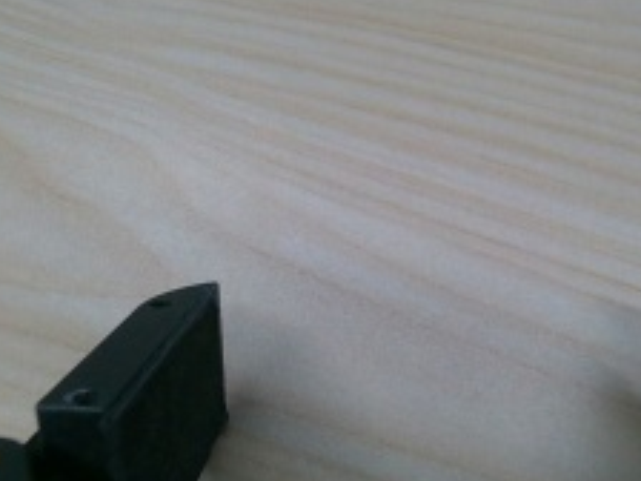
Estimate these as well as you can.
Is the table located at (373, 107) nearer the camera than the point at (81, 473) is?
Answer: No.
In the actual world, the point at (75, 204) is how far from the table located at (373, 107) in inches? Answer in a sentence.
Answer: distance from the point at (75, 204) to the table located at (373, 107) is roughly 2.6 in
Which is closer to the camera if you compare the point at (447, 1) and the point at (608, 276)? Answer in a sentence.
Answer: In the depth comparison of the point at (447, 1) and the point at (608, 276), the closer one is the point at (608, 276).
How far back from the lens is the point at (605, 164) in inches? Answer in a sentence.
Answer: In camera coordinates, the point at (605, 164) has a depth of 5.0 in.
